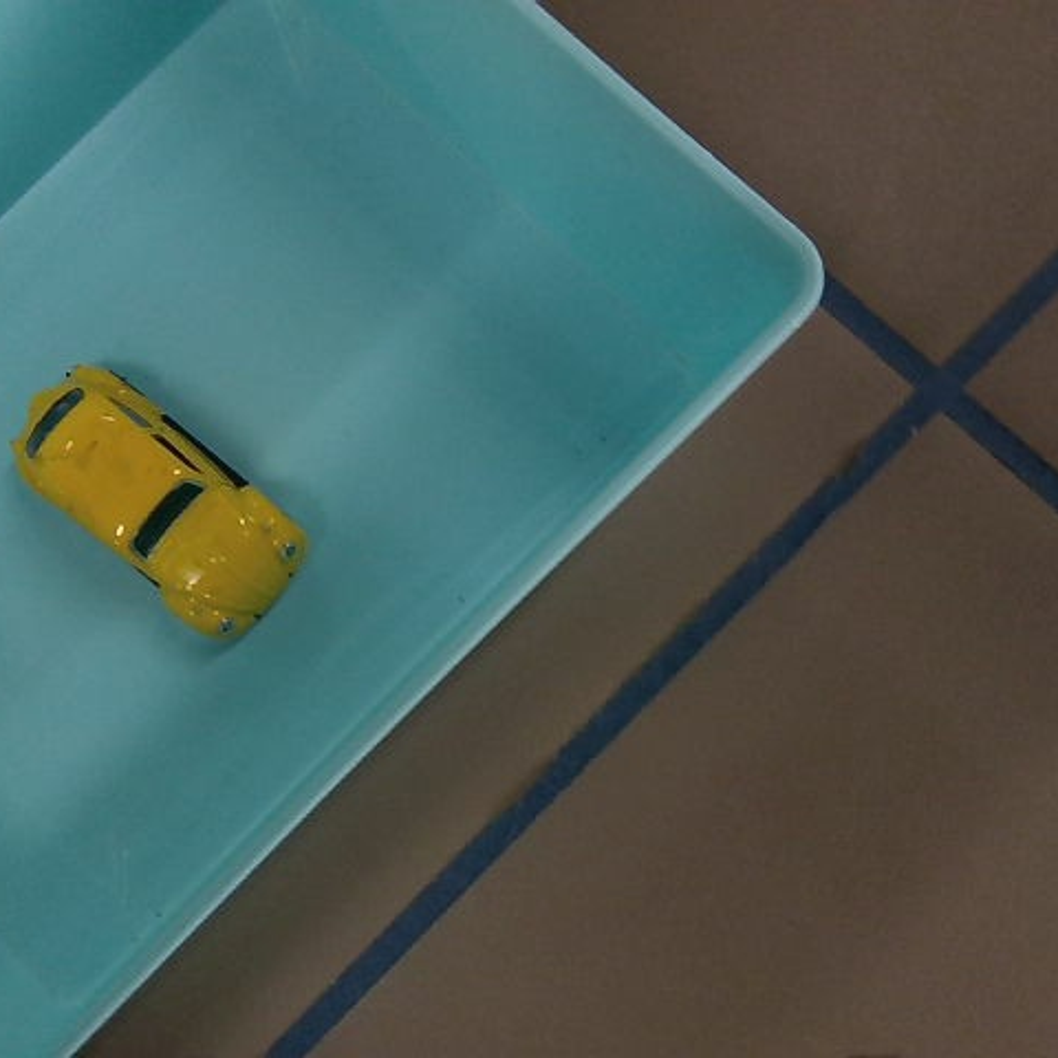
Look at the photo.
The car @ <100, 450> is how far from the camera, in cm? 31.7cm
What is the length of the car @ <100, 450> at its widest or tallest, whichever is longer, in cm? 10.4cm
